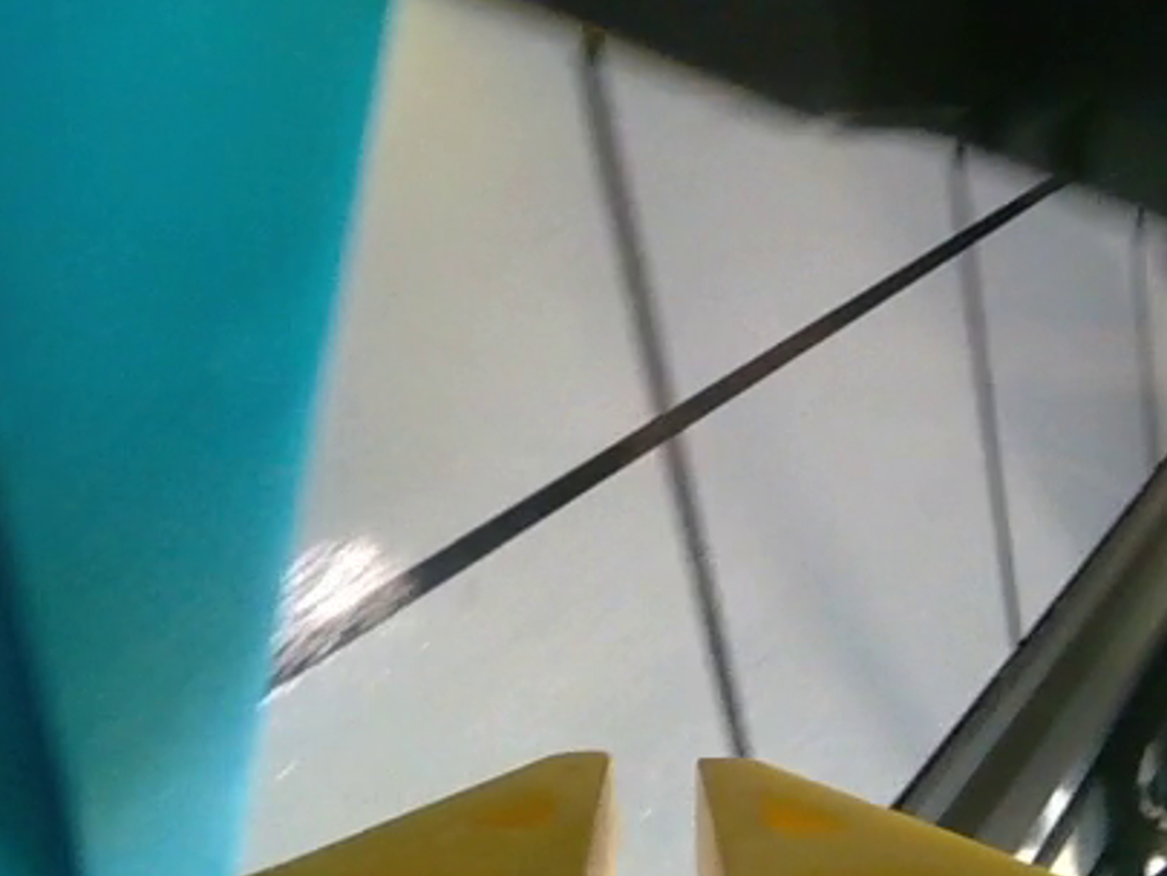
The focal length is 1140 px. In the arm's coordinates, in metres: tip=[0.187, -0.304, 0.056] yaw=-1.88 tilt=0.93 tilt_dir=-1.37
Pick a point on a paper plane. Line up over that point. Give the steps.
Paper plane: at (64, 275)
Going straight down, the gripper lands at: (306, 687)
Offset right in the image ≈ -0.025 m
Offset up in the image ≈ 0.045 m
Image right, in the arm's axes = (cos(yaw), sin(yaw)) = (cos(-1.88), sin(-1.88)) = (-0.304, -0.953)
Image up, in the arm's axes = (-sin(yaw), cos(yaw)) = (0.953, -0.304)
Move = offset right × image right + offset up × image up = -0.025 × (-0.304, -0.953) + 0.045 × (0.953, -0.304) = (0.050, 0.010) m
Goal = tip + move = (0.187, -0.304) + (0.050, 0.010) = (0.237, -0.294) m
Distance to move = √(0.050² + 0.010²) = 0.051 m
Already lined up (within 0.02 m)? 0.051 ≥ 0.02, so no
